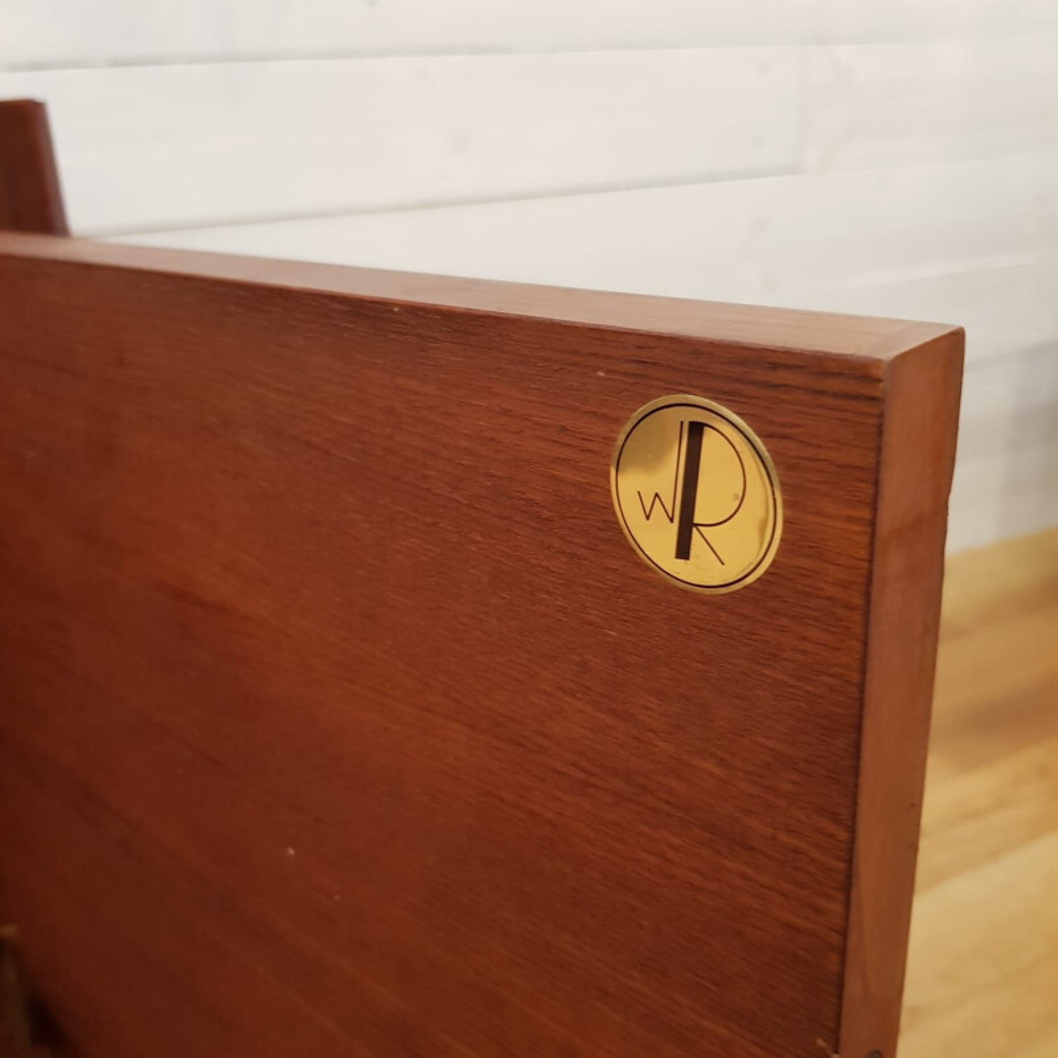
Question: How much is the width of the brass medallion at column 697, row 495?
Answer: roughly 0.034 m

